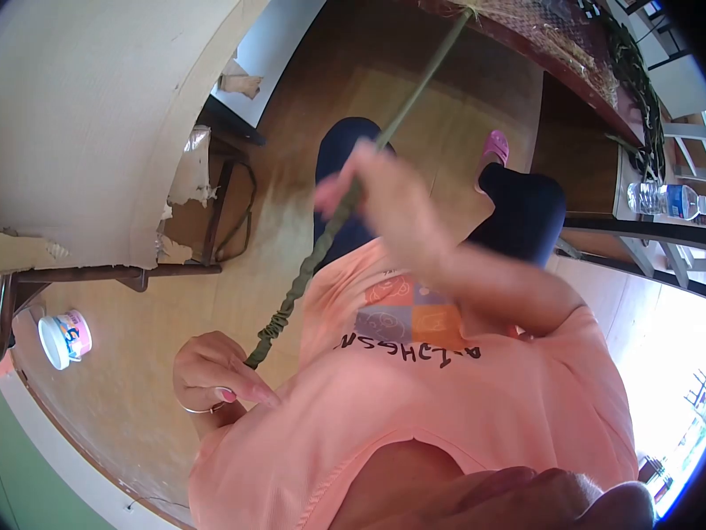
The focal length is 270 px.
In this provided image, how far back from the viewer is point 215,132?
666mm

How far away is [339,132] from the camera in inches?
16.75

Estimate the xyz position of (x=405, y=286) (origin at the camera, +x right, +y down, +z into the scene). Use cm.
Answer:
(6.1, 2.4, 31.2)

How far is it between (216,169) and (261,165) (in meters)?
0.160

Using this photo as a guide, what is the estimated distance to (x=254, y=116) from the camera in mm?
629

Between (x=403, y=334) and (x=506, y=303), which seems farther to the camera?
(x=403, y=334)

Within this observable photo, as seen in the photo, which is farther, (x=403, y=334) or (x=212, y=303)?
(x=212, y=303)

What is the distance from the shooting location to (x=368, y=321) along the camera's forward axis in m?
0.297

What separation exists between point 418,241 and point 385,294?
127 mm

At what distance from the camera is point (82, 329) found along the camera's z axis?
3.137 ft

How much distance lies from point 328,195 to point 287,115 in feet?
2.415

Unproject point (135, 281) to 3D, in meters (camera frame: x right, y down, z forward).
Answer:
(-0.486, 0.038, 0.464)

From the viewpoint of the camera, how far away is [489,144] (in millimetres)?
757

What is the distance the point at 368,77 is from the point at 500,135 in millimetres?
496

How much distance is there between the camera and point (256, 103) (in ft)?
1.982

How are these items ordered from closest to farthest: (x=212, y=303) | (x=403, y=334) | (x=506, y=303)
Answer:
(x=506, y=303) < (x=403, y=334) < (x=212, y=303)

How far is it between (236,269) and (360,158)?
0.802 meters

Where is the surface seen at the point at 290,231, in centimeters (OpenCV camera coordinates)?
(-20.4, -11.0, 87.6)

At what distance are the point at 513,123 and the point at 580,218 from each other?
0.485m

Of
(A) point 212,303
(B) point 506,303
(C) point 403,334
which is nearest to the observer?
(B) point 506,303

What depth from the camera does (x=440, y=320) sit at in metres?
0.279

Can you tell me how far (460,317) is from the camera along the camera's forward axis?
0.904 feet
